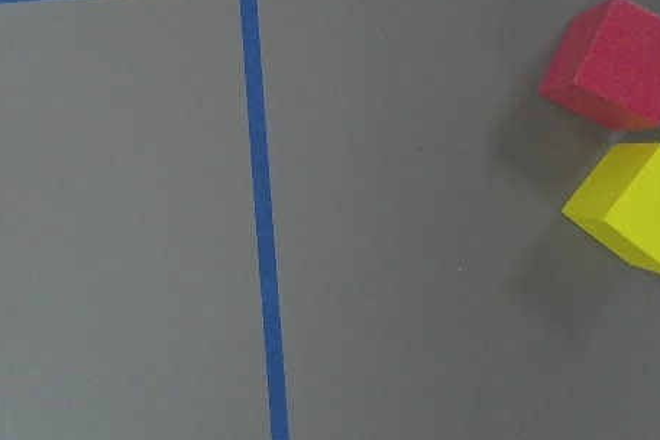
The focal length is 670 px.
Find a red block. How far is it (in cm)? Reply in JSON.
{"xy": [620, 67], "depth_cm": 33.3}
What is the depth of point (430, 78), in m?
0.385
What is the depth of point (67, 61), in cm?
39.3
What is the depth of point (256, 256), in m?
0.386
